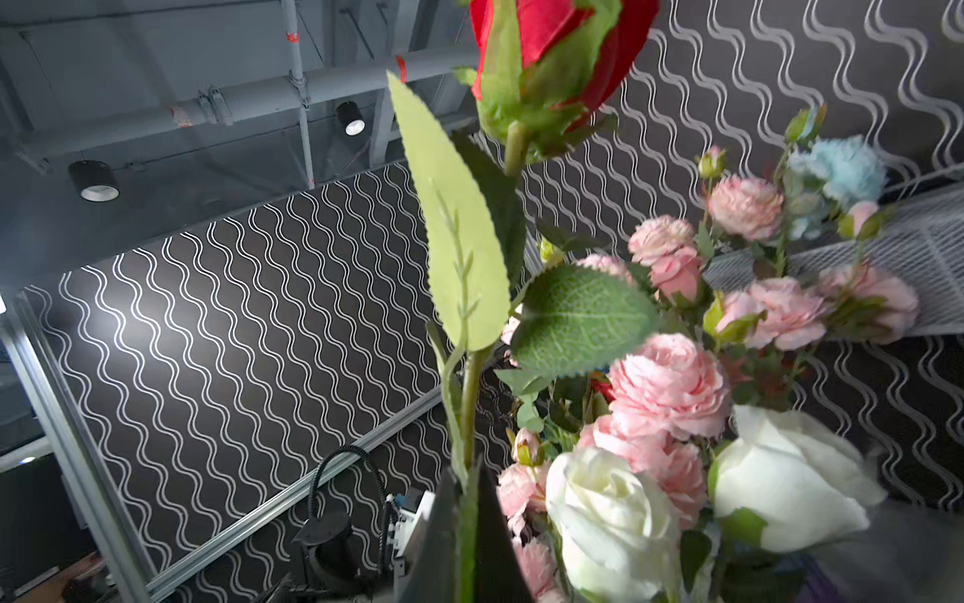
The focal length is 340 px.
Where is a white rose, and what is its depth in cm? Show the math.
Location: (791, 472)
Endpoints: (772, 550), (821, 423)
Span in pixels = √((821 - 772)² + (550 - 423)²) = 136 px
Real span ≈ 5.4 cm
Distance from the camera = focal length · real span / span in pixels = 340 · 5.4 / 136 = 13.5 cm
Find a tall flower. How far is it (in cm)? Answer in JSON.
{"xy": [744, 204], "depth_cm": 35.1}
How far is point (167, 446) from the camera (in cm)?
63.3
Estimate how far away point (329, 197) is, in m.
0.813
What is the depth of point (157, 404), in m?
0.637
